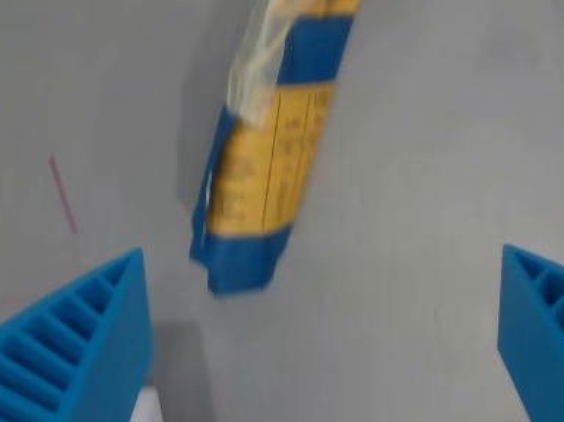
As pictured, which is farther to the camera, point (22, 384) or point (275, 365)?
point (275, 365)

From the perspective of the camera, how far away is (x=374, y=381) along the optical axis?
344 millimetres

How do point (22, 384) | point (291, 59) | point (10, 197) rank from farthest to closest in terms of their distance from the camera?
1. point (10, 197)
2. point (291, 59)
3. point (22, 384)

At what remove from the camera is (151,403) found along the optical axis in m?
0.337

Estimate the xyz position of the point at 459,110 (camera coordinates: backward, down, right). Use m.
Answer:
(-0.312, -0.035, 0.063)

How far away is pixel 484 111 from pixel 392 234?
5.5cm

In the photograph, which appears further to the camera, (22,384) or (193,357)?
(193,357)

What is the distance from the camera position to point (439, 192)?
1.053ft

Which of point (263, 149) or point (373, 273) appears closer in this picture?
point (263, 149)

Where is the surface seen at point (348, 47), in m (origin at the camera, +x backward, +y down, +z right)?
(-0.306, -0.056, 0.023)

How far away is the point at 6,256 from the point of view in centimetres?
33.1

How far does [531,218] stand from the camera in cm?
32.2

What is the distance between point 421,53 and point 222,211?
0.088 m

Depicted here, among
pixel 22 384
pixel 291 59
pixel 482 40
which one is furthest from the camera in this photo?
pixel 482 40

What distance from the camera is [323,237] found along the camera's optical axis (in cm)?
32.7

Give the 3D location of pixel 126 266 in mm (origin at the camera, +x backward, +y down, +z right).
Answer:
(-141, 9, -25)

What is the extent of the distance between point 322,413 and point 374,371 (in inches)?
1.09

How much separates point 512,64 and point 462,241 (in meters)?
0.066

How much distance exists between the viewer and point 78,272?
33.3 centimetres

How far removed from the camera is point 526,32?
30.3cm

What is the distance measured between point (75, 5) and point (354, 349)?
16.0 centimetres

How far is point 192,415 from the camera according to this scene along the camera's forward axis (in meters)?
0.350

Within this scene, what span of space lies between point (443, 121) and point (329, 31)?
56 millimetres
